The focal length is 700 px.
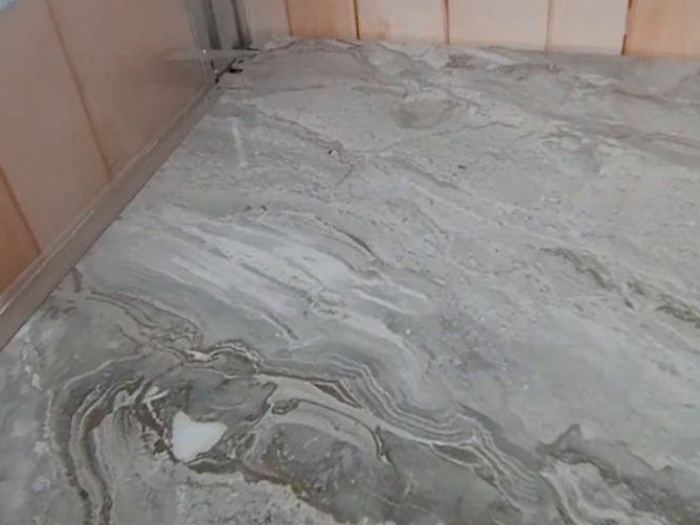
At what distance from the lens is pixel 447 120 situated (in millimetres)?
395

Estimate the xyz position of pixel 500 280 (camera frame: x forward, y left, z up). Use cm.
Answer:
(30.0, -6.5, -0.8)

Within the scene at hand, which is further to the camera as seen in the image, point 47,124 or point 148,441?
point 47,124

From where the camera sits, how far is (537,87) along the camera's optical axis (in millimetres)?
411

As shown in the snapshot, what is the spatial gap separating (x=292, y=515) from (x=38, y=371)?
128mm

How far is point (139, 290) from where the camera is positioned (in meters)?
0.322

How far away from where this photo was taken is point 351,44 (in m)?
0.478

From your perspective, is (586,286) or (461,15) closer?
(586,286)

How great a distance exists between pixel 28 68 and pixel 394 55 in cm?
21.8

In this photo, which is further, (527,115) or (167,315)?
(527,115)

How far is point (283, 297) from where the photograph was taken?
307mm

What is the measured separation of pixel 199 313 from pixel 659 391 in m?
0.187

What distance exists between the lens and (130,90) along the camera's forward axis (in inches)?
18.91

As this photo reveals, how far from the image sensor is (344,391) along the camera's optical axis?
0.267 metres

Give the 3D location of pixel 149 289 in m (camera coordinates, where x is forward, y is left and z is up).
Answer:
(0.321, 0.090, -0.011)

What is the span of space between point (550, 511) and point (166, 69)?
40.5 cm

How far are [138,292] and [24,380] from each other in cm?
5.7

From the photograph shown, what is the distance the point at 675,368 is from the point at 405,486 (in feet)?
0.357

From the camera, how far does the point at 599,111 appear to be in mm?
385

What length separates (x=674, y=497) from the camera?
22.0cm

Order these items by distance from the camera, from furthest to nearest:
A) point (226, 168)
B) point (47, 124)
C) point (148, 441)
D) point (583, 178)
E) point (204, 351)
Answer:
1. point (47, 124)
2. point (226, 168)
3. point (583, 178)
4. point (204, 351)
5. point (148, 441)

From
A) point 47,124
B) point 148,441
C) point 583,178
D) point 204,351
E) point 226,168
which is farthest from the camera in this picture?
point 47,124

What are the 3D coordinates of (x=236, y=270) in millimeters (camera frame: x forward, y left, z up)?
(324, 51, -4)
